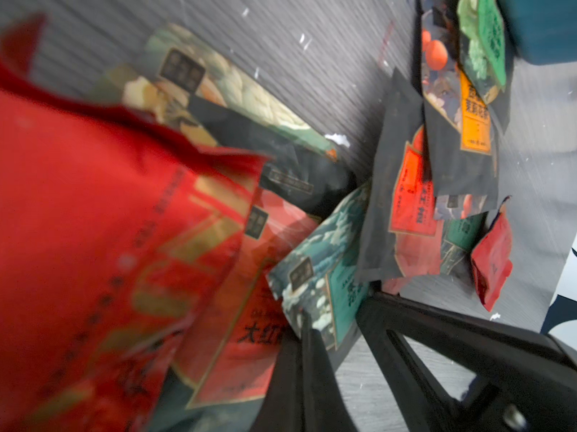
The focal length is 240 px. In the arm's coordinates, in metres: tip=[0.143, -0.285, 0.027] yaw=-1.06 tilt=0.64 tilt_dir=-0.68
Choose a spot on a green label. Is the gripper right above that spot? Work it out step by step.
Green label: pixel (491, 24)
Spot straight below the gripper: (276, 324)
Offset right in the image: about 0.136 m
Offset up in the image: about 0.134 m
Image right, in the arm's axes = (cos(yaw), sin(yaw)) = (cos(-1.06), sin(-1.06)) = (0.489, -0.872)
Image up, in the arm's axes = (-sin(yaw), cos(yaw)) = (0.872, 0.489)
Move = offset right * image right + offset up * image up = 0.136 * (0.489, -0.872) + 0.134 * (0.872, 0.489) = (0.183, -0.053) m
Goal = tip + move = (0.143, -0.285) + (0.183, -0.053) = (0.326, -0.338) m
Length of the move = sqrt(0.183^2 + (-0.053)^2) = 0.191 m
Lined up (within 0.02 m)? 0.191 >= 0.02, so no
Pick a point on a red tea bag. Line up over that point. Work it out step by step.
Red tea bag: pixel (491, 264)
Spot straight below the gripper: (276, 324)
Offset right in the image: about 0.196 m
Offset up in the image: about -0.020 m (measured in the arm's xy plane; from this camera angle, the point appears above the landing spot)
Image right, in the arm's axes = (cos(yaw), sin(yaw)) = (cos(-1.06), sin(-1.06)) = (0.489, -0.872)
Image up, in the arm's axes = (-sin(yaw), cos(yaw)) = (0.872, 0.489)
Move = offset right * image right + offset up * image up = 0.196 * (0.489, -0.872) + (-0.020) * (0.872, 0.489) = (0.078, -0.181) m
Goal = tip + move = (0.143, -0.285) + (0.078, -0.181) = (0.221, -0.466) m
Length of the move = sqrt(0.078^2 + (-0.181)^2) = 0.197 m
Already lined up (within 0.02 m)? 0.197 >= 0.02, so no
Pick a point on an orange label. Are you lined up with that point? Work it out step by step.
Orange label: pixel (414, 200)
Spot straight below the gripper: (276, 324)
Offset right in the image: about 0.064 m
Offset up in the image: about 0.048 m
Image right, in the arm's axes = (cos(yaw), sin(yaw)) = (cos(-1.06), sin(-1.06)) = (0.489, -0.872)
Image up, in the arm's axes = (-sin(yaw), cos(yaw)) = (0.872, 0.489)
Move = offset right * image right + offset up * image up = 0.064 * (0.489, -0.872) + 0.048 * (0.872, 0.489) = (0.073, -0.032) m
Goal = tip + move = (0.143, -0.285) + (0.073, -0.032) = (0.216, -0.317) m
Length of the move = sqrt(0.073^2 + (-0.032)^2) = 0.080 m
Lined up (within 0.02 m)? 0.080 >= 0.02, so no
